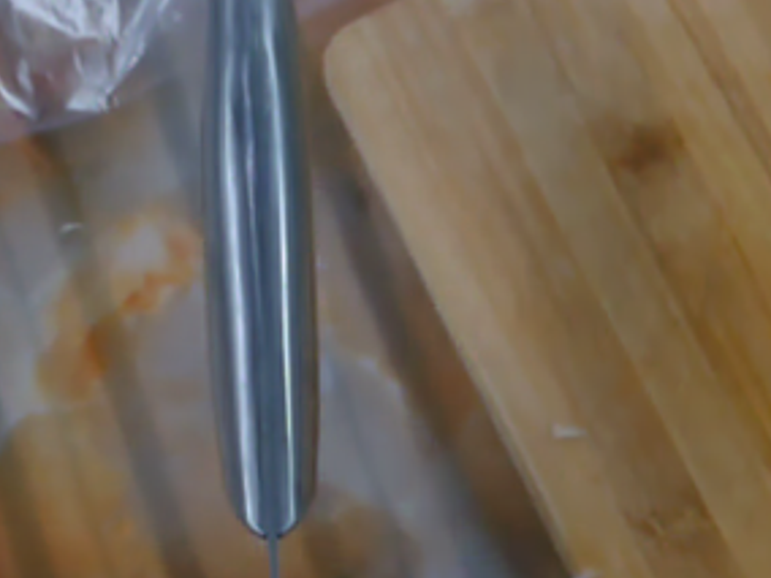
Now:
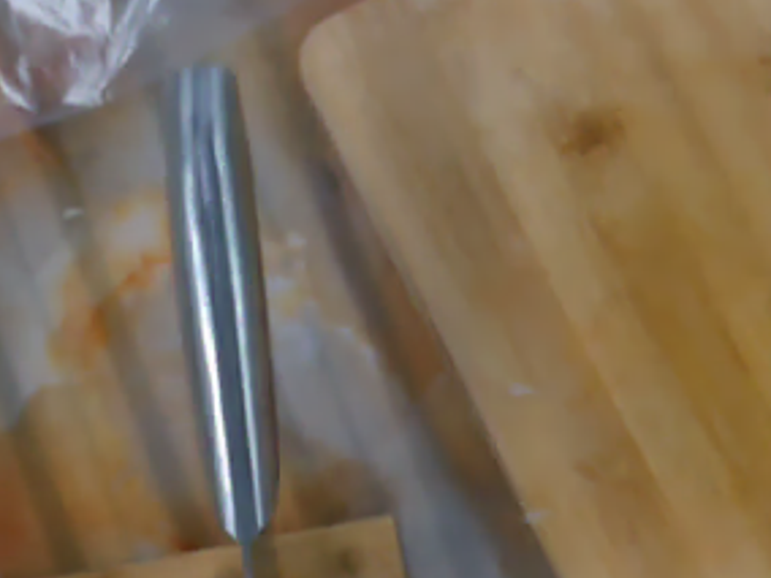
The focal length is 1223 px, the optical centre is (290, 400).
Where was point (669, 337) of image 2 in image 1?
[736, 375]
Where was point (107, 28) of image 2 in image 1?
[115, 30]
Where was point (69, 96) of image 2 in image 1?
[72, 101]
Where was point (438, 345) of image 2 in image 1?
[471, 381]
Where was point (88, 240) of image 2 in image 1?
[87, 257]
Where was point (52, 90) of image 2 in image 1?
[55, 96]
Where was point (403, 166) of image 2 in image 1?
[435, 179]
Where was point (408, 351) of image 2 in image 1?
[438, 388]
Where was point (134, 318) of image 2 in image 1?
[132, 344]
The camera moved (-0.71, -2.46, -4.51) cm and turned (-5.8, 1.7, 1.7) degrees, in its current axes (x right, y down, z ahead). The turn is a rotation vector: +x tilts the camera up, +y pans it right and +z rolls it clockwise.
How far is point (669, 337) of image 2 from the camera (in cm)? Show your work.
In image 1: (736, 375)
Lens distortion: small
With the camera's turn undone = (736, 375) rotated by (5.8, -1.7, -1.7) degrees = (696, 239)
Disparity in y = 239 - 337 = -98 px
Pixels from centre = 239 - 400 = -161 px
Depth = (focal length * move down - pixels from centre * move ahead) / disparity = (1223 * (-2.46) - (-161) * (-4.51)) / (-98) = (-3008.58 - 726.11) / (-98) = -3734.69 / (-98) = 38.1 cm
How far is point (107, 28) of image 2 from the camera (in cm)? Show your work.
In image 1: (115, 30)
Lens distortion: small
With the camera's turn undone = (115, 30) rotated by (5.8, -1.7, -1.7) degrees = (57, -106)
Disparity in y = -106 - 28 = -134 px
Pixels from centre = -106 - 400 = -506 px
Depth = (focal length * move down - pixels from centre * move ahead) / disparity = (1223 * (-2.46) - (-506) * (-4.51)) / (-134) = (-3008.58 - 2282.06) / (-134) = -5290.64 / (-134) = 39.5 cm
